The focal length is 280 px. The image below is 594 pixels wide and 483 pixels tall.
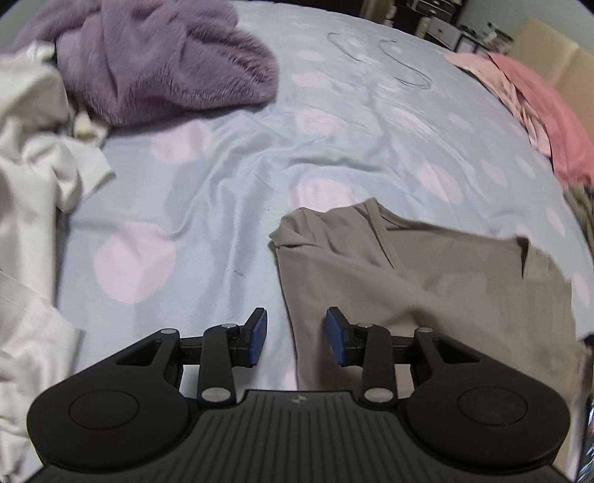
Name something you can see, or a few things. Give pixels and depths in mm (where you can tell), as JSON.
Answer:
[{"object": "dotted bedsheet", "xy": [223, 193], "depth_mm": 241}, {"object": "purple fleece", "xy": [149, 60], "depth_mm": 221}, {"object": "taupe shirt", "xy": [427, 282]}, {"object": "white clothes", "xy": [33, 208]}]

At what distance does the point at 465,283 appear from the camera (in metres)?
0.24

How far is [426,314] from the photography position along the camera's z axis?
0.584ft

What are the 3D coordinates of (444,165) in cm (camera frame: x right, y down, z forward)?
(21.4, -12.0, 35.6)

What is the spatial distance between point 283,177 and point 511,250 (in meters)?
0.31

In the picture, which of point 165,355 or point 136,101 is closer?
point 165,355

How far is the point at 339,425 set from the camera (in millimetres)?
51

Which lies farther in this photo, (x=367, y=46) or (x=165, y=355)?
(x=367, y=46)

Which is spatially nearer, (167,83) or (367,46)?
(167,83)

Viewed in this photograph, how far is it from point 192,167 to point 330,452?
27.1cm

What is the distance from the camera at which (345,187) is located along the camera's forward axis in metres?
0.28

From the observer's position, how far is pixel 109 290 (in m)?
0.18

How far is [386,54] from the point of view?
2.139 ft

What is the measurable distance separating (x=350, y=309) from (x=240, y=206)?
0.416ft

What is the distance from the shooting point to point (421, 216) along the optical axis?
0.28 m

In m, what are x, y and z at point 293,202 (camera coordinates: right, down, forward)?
(-0.005, -0.041, 0.256)

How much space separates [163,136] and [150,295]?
0.19 meters

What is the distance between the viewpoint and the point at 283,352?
0.18m
